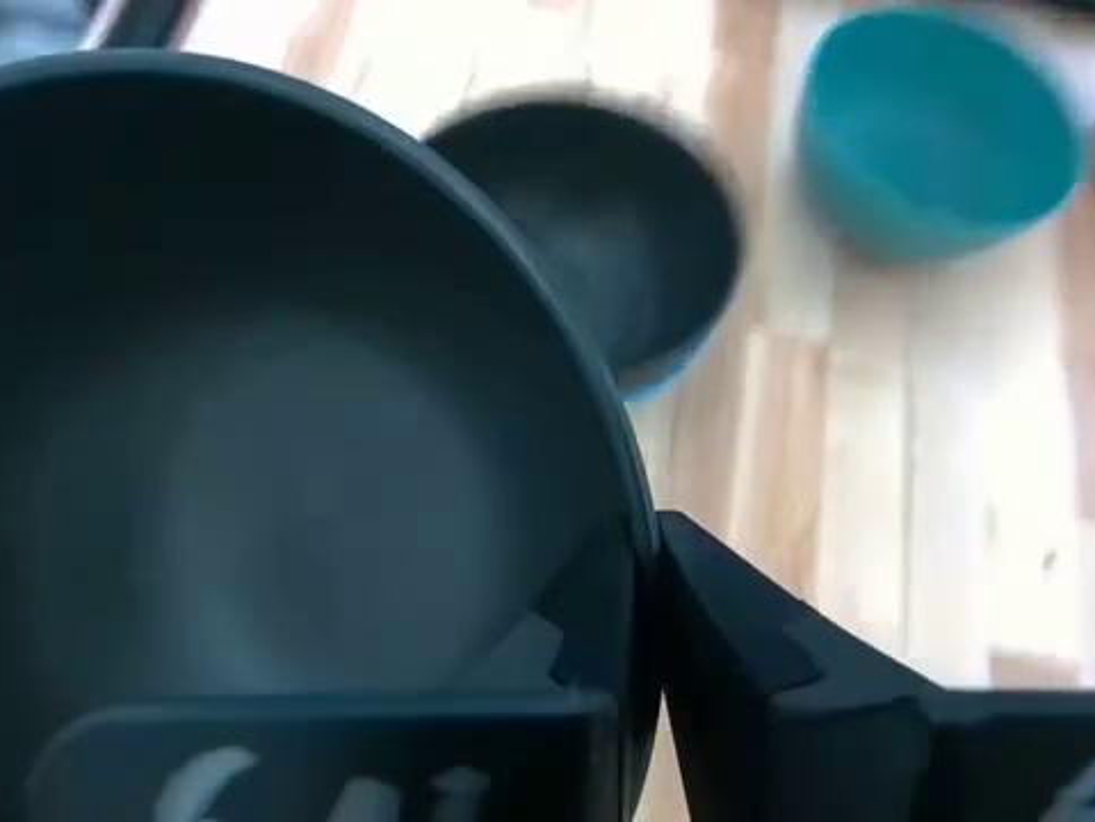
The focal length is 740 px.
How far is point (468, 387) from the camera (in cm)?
13.2
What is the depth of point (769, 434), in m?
0.381
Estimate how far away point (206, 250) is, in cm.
12.7
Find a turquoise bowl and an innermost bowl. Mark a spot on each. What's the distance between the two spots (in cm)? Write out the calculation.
Turquoise bowl: pixel (941, 135), depth ≈ 43.4 cm
Innermost bowl: pixel (612, 195), depth ≈ 36.0 cm
Gap across the image ≈ 20.7 cm
Depth gap = 43.4 - 36.0 = 7.4 cm
Total distance = sqrt(gap across the image^2 + depth gap^2) = sqrt(20.7^2 + 7.4^2) = 22.0 cm
